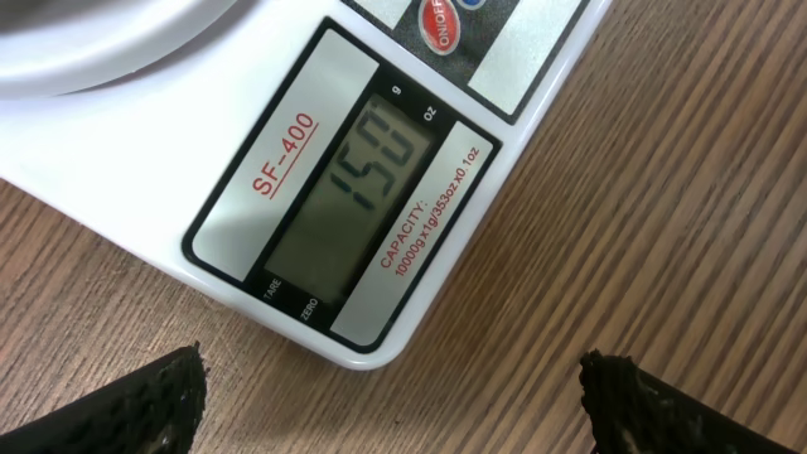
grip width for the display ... 0.020 meters.
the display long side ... 0.051 meters.
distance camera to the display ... 0.103 meters.
